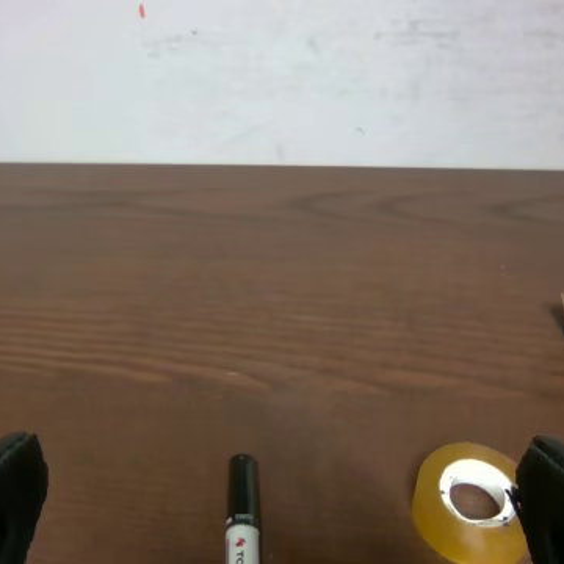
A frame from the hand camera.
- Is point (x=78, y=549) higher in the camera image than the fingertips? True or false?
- false
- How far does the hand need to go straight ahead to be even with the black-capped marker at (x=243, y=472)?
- 12 cm
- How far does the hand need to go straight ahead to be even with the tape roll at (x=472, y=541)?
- 8 cm
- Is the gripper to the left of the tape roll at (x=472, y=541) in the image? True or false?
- true
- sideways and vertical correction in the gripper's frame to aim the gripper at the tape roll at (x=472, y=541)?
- right 9 cm; down 12 cm
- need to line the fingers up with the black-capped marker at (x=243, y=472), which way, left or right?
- left
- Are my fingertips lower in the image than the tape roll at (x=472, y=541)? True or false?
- false
